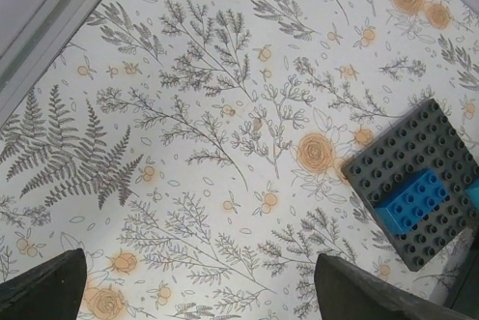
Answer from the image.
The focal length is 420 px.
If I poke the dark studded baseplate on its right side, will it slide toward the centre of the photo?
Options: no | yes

yes

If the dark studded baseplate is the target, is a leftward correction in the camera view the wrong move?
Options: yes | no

yes

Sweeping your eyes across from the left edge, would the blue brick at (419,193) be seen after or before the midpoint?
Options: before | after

after

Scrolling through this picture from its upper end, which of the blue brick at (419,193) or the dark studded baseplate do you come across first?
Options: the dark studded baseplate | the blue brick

the dark studded baseplate

